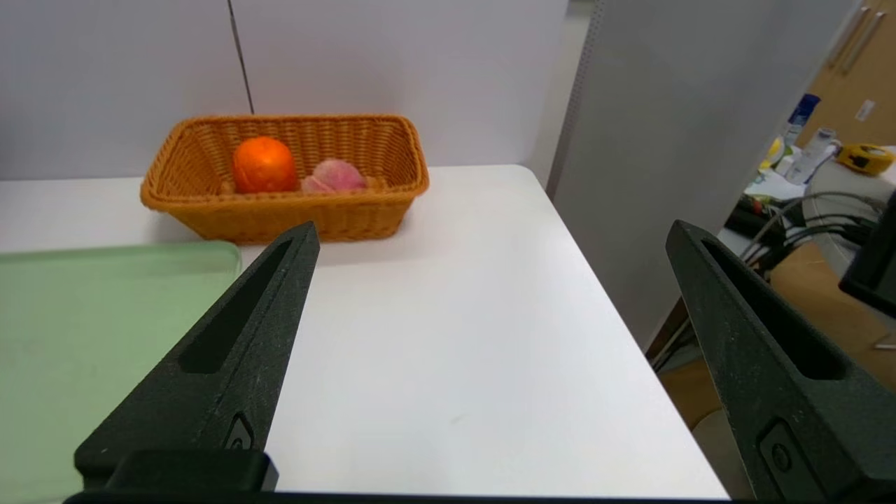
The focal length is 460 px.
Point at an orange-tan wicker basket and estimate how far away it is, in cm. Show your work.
Location: (280, 211)
Edge pixels: (142, 181), (428, 178)
Span in pixels = sqrt((428 - 142)^2 + (181 - 178)^2) = 286 px
Real span ≈ 28.7 cm
Depth = focal length * real span / span in pixels = 460 * 28.7 / 286 = 46.2 cm
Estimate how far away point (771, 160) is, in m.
1.210
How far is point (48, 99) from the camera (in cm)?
52.5
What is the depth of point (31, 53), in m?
0.491
